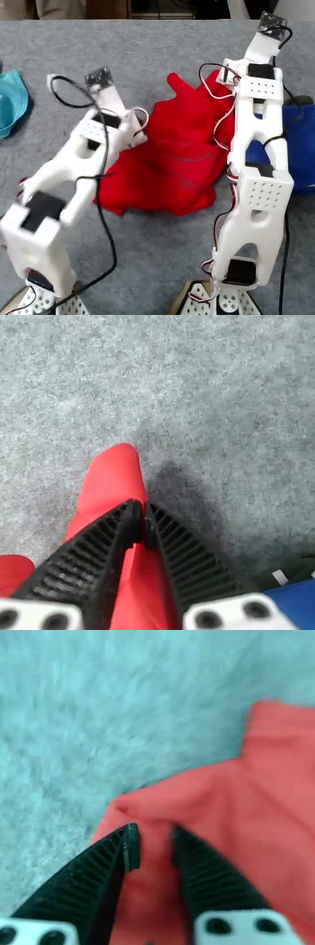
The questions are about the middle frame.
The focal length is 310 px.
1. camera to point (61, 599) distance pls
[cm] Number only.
8
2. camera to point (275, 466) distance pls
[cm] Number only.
16
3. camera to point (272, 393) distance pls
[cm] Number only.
17
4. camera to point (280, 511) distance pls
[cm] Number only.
16
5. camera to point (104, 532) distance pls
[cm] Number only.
11
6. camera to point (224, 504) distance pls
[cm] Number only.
17
